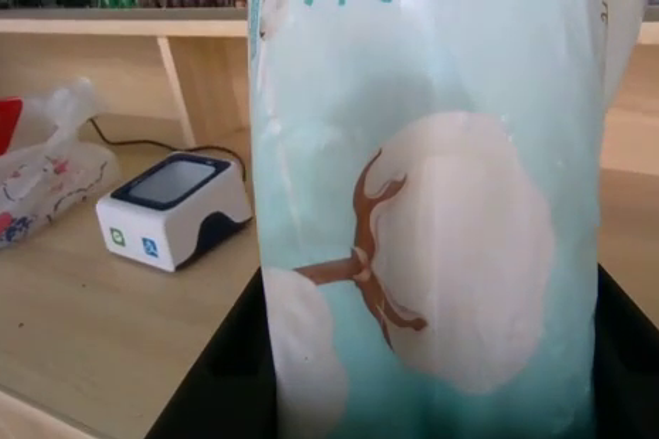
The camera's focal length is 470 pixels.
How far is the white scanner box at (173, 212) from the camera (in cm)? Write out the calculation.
True size ≈ 14.5 cm
Edge pixels: (111, 251), (239, 172)
Apparent size = √((239 - 111)² + (251 - 172)²) = 150 px
Depth = focal length × true size / apparent size = 470 × 14.5 / 150 = 45.4 cm
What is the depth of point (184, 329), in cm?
37.3
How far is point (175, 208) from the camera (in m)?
0.41
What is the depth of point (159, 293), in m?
0.41
